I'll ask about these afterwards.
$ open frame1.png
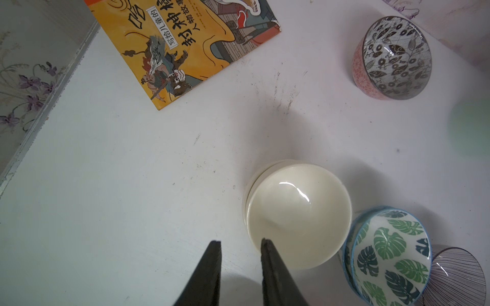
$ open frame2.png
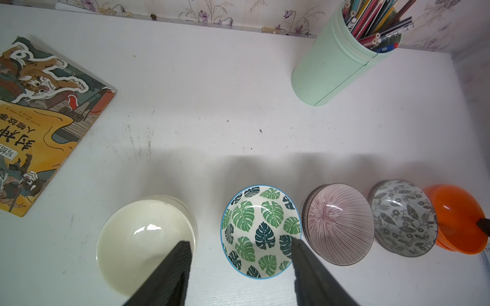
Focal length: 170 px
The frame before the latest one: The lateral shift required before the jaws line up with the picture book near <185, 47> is 0.08 m to the left.
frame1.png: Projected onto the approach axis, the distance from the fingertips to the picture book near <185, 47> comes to 0.23 m.
